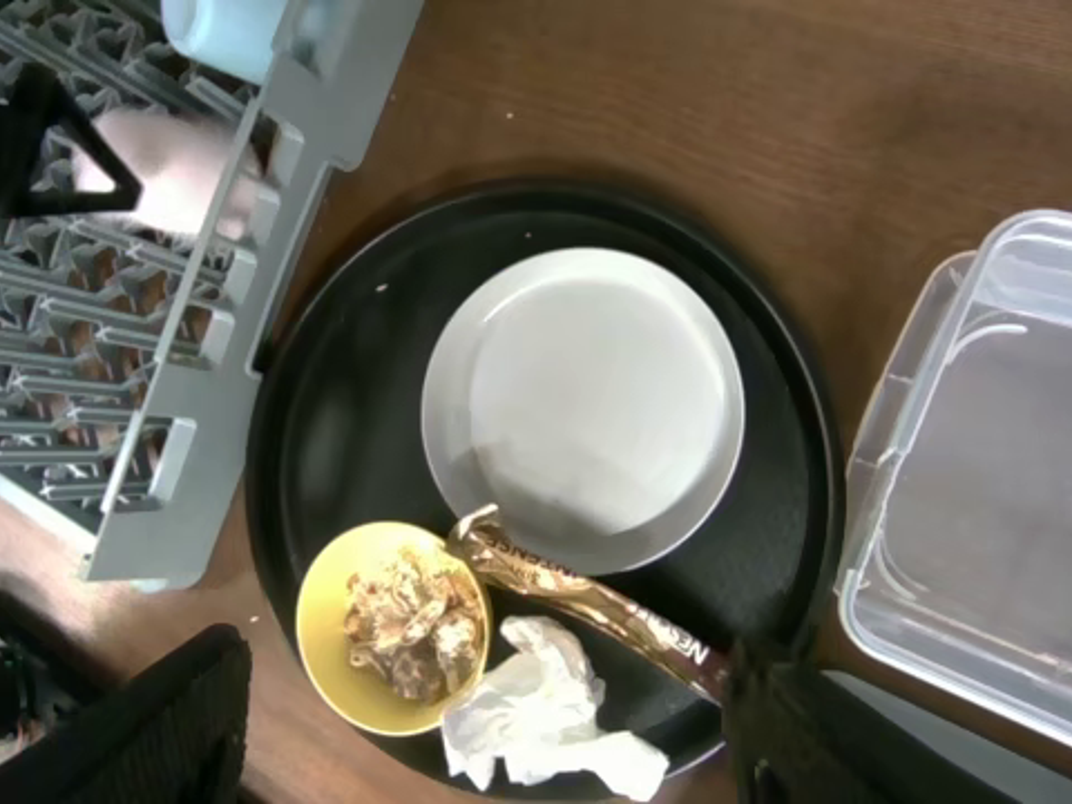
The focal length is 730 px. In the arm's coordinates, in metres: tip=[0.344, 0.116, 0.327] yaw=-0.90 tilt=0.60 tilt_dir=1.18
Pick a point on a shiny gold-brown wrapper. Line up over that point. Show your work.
Shiny gold-brown wrapper: at (503, 566)
Where the gripper would land: (669, 514)
Error right in the image ≈ -0.086 m
Error up in the image ≈ -0.028 m
Image right, in the arm's axes = (cos(yaw), sin(yaw)) = (cos(-0.90), sin(-0.90)) = (0.622, -0.783)
Image up, in the arm's axes = (-sin(yaw), cos(yaw)) = (0.783, 0.622)
Move = error right × image right + error up × image up = -0.086 × (0.622, -0.783) + (-0.028) × (0.783, 0.622) = (-0.075, 0.050) m
New position = tip + move = (0.344, 0.116) + (-0.075, 0.050) = (0.269, 0.166) m
Length of the move = √((-0.075)² + 0.050²) = 0.090 m
Lined up before moving (within 0.02 m)? 0.090 ≥ 0.02, so no
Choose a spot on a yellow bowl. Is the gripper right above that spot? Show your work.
Yellow bowl: at (360, 695)
Where the gripper would land: (669, 514)
Error right in the image ≈ -0.175 m
Error up in the image ≈ -0.109 m
Image right, in the arm's axes = (cos(yaw), sin(yaw)) = (cos(-0.90), sin(-0.90)) = (0.622, -0.783)
Image up, in the arm's axes = (-sin(yaw), cos(yaw)) = (0.783, 0.622)
Move = error right × image right + error up × image up = -0.175 × (0.622, -0.783) + (-0.109) × (0.783, 0.622) = (-0.194, 0.069) m
New position = tip + move = (0.344, 0.116) + (-0.194, 0.069) = (0.150, 0.185) m
Length of the move = √((-0.194)² + 0.069²) = 0.206 m
Lined up (within 0.02 m)? 0.206 ≥ 0.02, so no
